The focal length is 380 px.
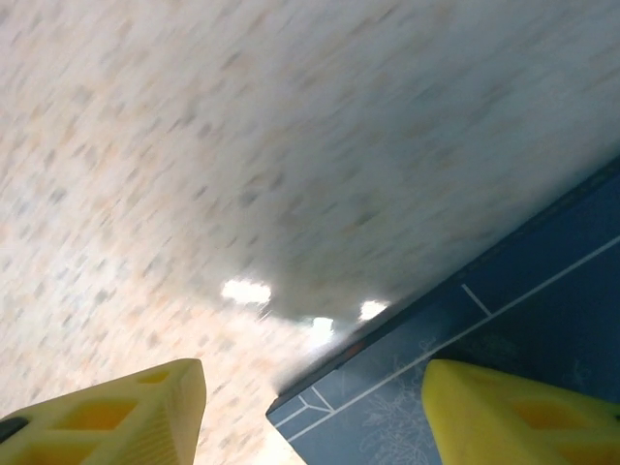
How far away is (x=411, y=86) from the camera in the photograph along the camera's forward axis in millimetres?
81

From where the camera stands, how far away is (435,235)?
0.289 feet

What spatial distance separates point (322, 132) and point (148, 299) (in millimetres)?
79

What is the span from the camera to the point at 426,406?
0.312 feet

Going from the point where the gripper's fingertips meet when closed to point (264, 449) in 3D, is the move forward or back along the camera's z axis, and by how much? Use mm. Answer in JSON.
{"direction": "forward", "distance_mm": 32}

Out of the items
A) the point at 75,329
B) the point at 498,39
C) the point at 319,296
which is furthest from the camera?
the point at 75,329

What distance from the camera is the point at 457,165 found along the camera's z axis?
0.270 feet

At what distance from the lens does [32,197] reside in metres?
0.128

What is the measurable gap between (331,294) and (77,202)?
0.088 m

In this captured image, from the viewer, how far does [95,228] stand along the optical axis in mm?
123

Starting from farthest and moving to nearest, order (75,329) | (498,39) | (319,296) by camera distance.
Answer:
(75,329), (319,296), (498,39)

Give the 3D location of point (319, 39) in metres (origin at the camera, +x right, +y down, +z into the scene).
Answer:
(0.002, -0.044, 0.085)

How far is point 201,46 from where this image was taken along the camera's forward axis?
0.094m

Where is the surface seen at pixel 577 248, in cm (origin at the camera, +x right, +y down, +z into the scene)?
(5.4, 0.2, 7.7)

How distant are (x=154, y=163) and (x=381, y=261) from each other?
0.069 metres

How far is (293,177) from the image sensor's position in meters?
0.096

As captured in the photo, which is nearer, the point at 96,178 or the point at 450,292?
the point at 450,292

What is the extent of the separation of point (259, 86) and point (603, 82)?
7.1 centimetres

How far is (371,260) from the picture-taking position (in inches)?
3.74

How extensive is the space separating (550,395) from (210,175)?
0.092 m

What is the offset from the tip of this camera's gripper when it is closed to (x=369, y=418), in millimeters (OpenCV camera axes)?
(14, 15, 9)

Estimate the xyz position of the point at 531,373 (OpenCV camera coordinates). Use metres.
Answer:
(0.051, 0.032, 0.086)

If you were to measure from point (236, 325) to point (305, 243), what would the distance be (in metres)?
0.036

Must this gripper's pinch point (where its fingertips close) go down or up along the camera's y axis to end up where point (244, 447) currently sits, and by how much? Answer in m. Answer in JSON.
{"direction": "down", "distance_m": 0.037}

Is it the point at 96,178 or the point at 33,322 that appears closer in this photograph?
the point at 96,178

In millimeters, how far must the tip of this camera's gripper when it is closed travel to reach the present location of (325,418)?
22

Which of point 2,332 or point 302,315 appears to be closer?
point 302,315
